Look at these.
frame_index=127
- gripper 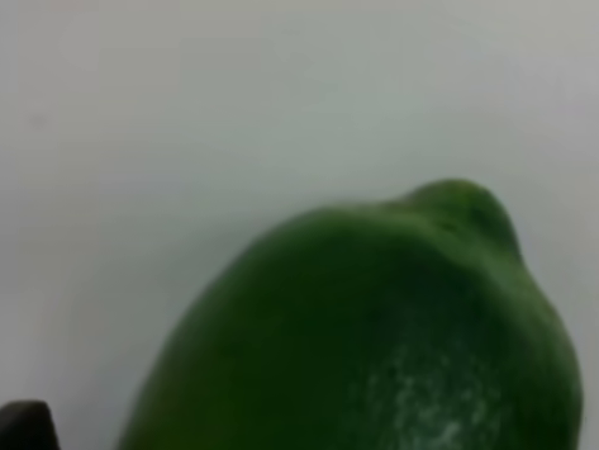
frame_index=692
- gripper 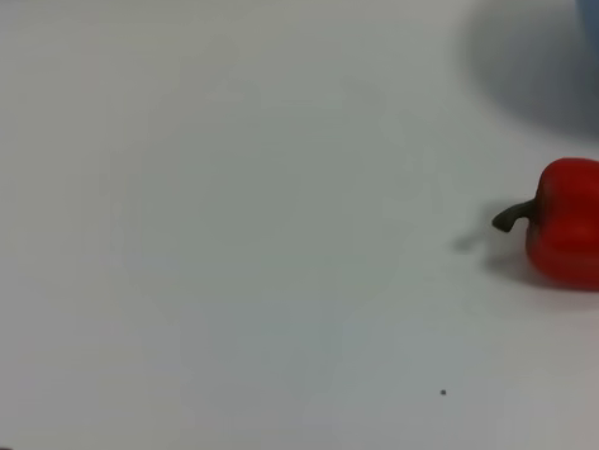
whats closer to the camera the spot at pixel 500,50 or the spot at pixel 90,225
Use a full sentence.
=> Checking the spot at pixel 500,50 against the spot at pixel 90,225, the one with less depth is the spot at pixel 90,225.
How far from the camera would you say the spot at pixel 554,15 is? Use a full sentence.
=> The distance from the camera to the spot at pixel 554,15 is 0.622 m.
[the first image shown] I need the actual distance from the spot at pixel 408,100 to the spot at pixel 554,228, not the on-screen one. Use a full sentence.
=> Measured in 3D, the distance from the spot at pixel 408,100 to the spot at pixel 554,228 is 0.042 m.
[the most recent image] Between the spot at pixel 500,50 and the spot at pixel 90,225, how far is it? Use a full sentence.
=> The direct distance between the spot at pixel 90,225 and the spot at pixel 500,50 works out to 0.335 m.
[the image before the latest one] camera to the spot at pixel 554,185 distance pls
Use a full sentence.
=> The spot at pixel 554,185 has a depth from the camera of 0.162 m.
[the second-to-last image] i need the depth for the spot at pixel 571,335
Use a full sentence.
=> Along the camera's viewing axis, the spot at pixel 571,335 is 0.162 m out.
